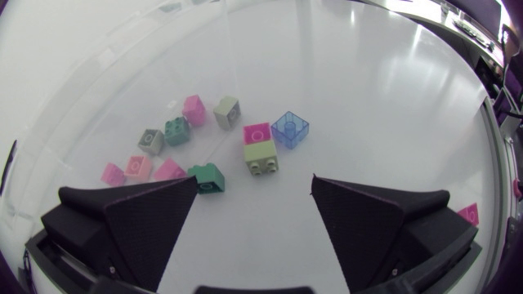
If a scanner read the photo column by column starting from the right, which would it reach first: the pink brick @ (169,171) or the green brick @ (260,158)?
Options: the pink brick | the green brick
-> the green brick
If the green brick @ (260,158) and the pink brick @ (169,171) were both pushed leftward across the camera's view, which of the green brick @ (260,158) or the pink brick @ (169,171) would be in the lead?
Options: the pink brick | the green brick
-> the pink brick
